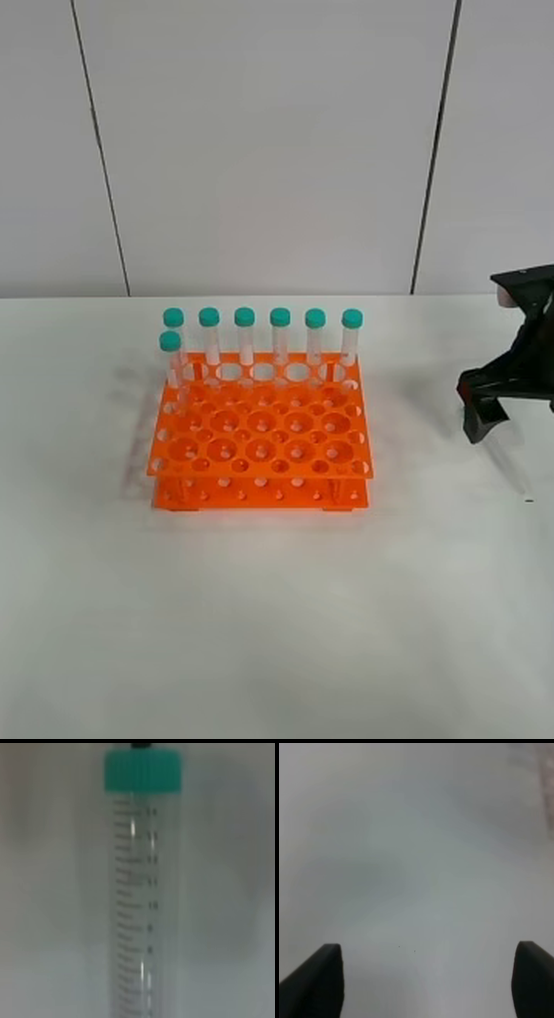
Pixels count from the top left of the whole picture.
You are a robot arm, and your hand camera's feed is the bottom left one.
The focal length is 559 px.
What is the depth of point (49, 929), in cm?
17.9
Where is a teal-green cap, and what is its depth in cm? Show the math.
Location: (144, 771)
Edges: (104, 771), (181, 771)
Size in the image = 181 - 104 = 77 px
Actual size ≈ 2.3 cm
Distance from the camera = focal length · actual size / size in the image = 559 · 2.3 / 77 = 16.7 cm
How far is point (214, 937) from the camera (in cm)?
18.0
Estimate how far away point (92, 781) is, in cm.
17.1
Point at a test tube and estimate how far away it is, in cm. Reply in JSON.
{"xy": [144, 945], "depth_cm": 18.0}
